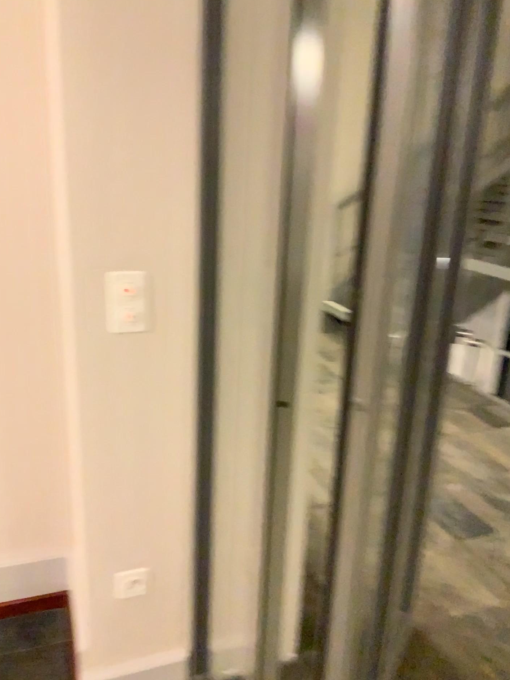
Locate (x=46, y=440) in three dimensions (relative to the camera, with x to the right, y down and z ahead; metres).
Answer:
(-0.65, 0.31, 1.79)

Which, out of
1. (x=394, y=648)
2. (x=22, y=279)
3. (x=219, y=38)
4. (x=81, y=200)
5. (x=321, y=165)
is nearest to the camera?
(x=321, y=165)

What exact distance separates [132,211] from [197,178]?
160 mm

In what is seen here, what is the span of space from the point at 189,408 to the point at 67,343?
0.35m

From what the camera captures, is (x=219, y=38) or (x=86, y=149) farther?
(x=86, y=149)

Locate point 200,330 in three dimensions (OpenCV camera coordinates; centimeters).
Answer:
(-12, -2, 129)

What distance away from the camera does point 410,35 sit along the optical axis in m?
0.81

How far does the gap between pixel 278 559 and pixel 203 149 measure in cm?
85

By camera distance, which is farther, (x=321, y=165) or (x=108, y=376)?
(x=108, y=376)

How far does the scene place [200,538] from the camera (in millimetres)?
1483

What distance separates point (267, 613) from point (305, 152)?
0.85 metres

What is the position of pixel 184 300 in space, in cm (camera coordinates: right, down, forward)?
(-17, -10, 138)

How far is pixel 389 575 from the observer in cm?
189

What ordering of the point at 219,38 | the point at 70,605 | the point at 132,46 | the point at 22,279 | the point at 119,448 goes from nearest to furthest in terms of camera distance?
the point at 219,38, the point at 132,46, the point at 119,448, the point at 70,605, the point at 22,279

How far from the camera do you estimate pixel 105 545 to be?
59.4 inches

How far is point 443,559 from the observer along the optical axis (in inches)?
90.9

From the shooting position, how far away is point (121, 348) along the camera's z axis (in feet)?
4.44

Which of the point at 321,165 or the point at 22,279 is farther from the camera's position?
the point at 22,279

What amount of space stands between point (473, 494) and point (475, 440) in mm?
634

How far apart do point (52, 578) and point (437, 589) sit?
1.38 m

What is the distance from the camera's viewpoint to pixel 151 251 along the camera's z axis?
4.30ft

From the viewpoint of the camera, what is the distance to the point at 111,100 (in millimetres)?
1186

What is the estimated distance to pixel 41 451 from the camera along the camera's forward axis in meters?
1.80
